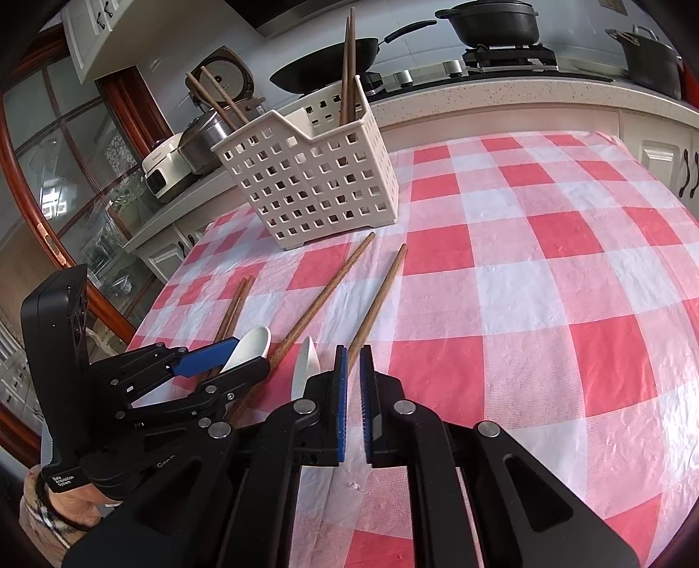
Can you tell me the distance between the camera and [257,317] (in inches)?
9.66

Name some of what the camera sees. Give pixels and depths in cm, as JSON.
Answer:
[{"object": "table", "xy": [546, 284], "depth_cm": 14.6}]

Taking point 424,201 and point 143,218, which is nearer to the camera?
point 424,201

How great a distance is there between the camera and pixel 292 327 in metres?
0.212

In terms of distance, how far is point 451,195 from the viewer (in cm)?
26.2

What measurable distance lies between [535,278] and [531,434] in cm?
10.5

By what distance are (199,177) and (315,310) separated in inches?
39.26

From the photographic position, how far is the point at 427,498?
0.045 m

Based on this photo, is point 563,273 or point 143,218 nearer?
point 563,273

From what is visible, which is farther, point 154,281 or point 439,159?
point 154,281

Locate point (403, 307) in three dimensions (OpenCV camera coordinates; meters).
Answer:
(0.036, 0.013, 0.186)

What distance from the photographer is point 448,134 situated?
372 mm

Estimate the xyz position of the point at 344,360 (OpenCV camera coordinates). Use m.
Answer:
(-0.003, 0.029, 0.109)

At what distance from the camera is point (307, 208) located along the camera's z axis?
0.264 metres

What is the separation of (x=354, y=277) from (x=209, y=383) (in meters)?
0.142

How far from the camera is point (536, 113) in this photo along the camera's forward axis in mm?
289

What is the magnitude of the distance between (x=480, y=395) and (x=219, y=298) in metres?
0.296

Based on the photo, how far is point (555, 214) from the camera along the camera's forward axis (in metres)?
0.182
